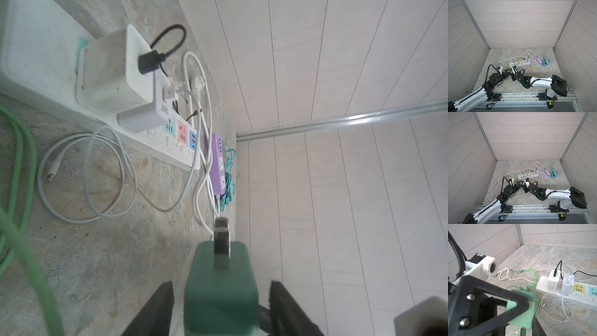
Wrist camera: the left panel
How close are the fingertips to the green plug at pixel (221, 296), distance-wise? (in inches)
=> 0.9
